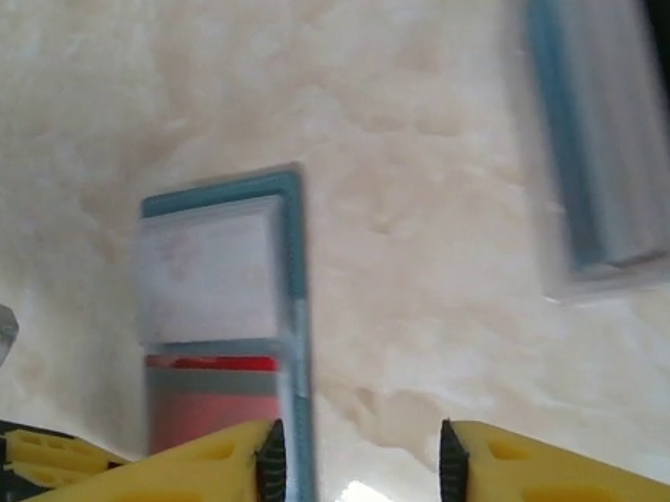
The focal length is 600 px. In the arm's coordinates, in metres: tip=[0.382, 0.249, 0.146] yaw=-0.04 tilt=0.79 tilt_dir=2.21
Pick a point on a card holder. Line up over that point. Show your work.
Card holder: at (295, 306)
Where the gripper would land: (572, 370)
Error right in the image ≈ -0.117 m
Error up in the image ≈ 0.022 m
Image right, in the arm's axes = (cos(yaw), sin(yaw)) = (cos(-0.04), sin(-0.04)) = (0.999, -0.040)
Image up, in the arm's axes = (-sin(yaw), cos(yaw)) = (0.040, 0.999)
Move = error right × image right + error up × image up = -0.117 × (0.999, -0.040) + 0.022 × (0.040, 0.999) = (-0.116, 0.027) m
Target = tip + move = (0.382, 0.249) + (-0.116, 0.027) = (0.266, 0.276) m
Distance to move = √((-0.116)² + 0.027²) = 0.119 m
Lined up before moving (within 0.02 m)? 0.119 ≥ 0.02, so no
